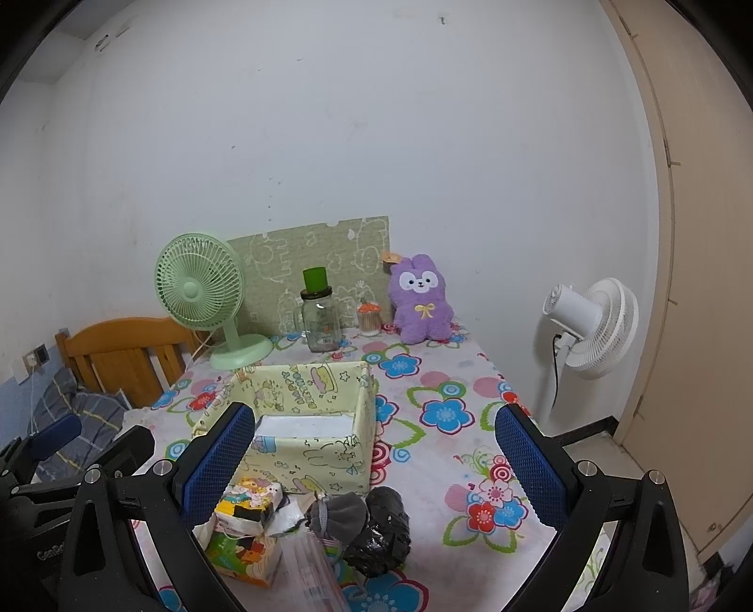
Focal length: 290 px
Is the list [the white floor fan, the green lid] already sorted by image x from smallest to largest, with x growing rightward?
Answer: No
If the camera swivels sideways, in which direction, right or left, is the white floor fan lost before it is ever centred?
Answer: Left
